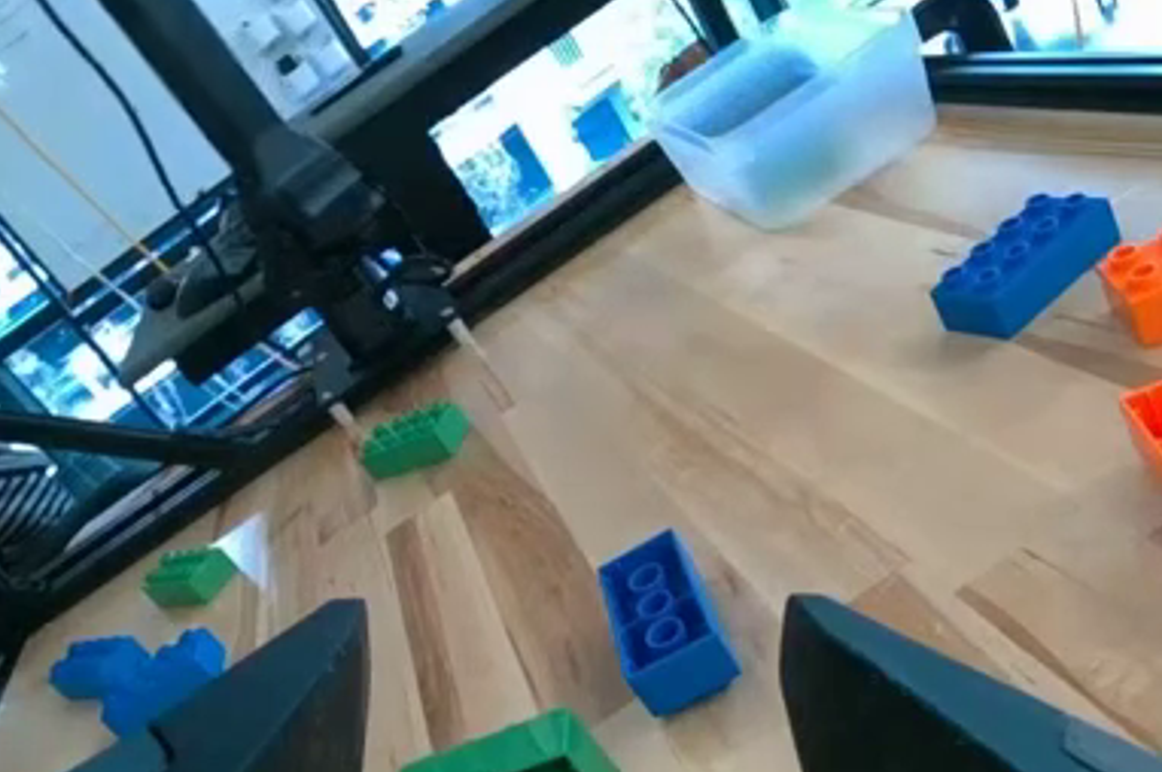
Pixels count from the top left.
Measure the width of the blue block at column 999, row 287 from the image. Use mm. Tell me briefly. I'd put it at 34 mm.
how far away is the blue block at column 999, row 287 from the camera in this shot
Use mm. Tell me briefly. It's about 372 mm away.
